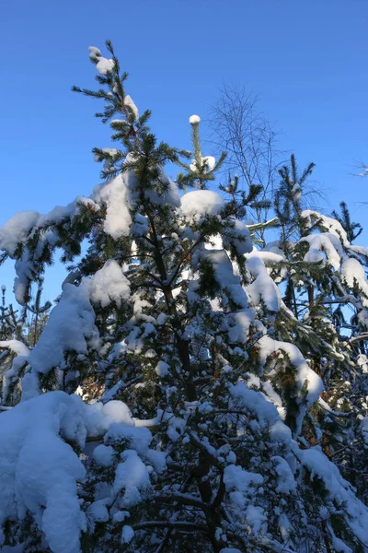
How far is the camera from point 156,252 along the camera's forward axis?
3.89 metres

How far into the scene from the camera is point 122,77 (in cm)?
375

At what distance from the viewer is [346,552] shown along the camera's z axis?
2852mm

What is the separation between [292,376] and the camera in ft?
13.2

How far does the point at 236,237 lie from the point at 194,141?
15.7 ft

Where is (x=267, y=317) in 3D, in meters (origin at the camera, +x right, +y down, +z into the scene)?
(0.96, 0.47, 4.72)

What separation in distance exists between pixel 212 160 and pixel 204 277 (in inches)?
204

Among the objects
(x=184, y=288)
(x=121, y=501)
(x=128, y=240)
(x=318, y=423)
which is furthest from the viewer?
(x=318, y=423)

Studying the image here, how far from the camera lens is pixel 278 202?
791 centimetres

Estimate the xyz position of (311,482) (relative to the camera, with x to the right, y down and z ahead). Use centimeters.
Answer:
(102, 164, 328)

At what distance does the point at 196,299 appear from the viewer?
360 cm

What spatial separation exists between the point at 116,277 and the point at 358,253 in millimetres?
6308

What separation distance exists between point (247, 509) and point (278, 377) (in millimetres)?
1674

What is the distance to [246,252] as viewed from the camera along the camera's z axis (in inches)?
146

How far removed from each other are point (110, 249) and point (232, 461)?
1852 millimetres

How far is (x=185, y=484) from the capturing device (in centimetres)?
341

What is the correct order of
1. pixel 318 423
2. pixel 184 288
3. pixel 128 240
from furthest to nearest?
pixel 318 423 > pixel 184 288 > pixel 128 240

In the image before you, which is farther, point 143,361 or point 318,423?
point 318,423

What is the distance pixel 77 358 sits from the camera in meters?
3.34

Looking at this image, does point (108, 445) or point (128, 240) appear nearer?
point (108, 445)

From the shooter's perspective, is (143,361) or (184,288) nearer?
(143,361)

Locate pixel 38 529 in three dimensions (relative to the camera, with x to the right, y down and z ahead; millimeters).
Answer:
(-764, 1323, 2152)

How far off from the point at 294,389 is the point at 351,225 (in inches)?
406
